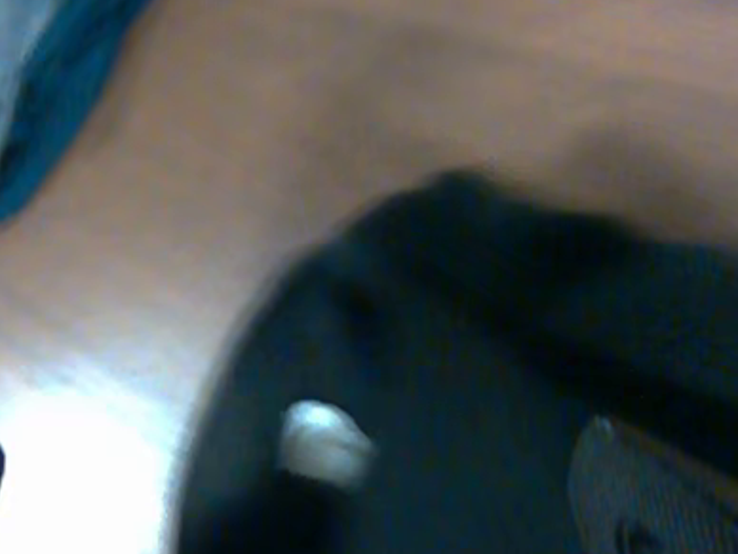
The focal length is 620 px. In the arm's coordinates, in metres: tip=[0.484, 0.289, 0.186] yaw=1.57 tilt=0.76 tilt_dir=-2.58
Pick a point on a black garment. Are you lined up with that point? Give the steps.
Black garment: at (489, 322)
Going straight down, the gripper lands at: (467, 388)
Error right in the picture ≈ 0.008 m
Error up in the picture ≈ 0.023 m
Picture right, in the arm's axes = (cos(yaw), sin(yaw)) = (cos(1.57), sin(1.57)) = (0.001, 1.000)
Picture up, in the arm's axes = (-sin(yaw), cos(yaw)) = (-1.000, 0.001)
Move = error right * picture right + error up * picture up = 0.008 * (0.001, 1.000) + 0.023 * (-1.000, 0.001) = (-0.023, 0.008) m
New position = tip + move = (0.484, 0.289) + (-0.023, 0.008) = (0.461, 0.297) m
Length of the move = sqrt((-0.023)^2 + 0.008^2) = 0.024 m
Lined up (within 0.02 m)? 0.024 >= 0.02, so no
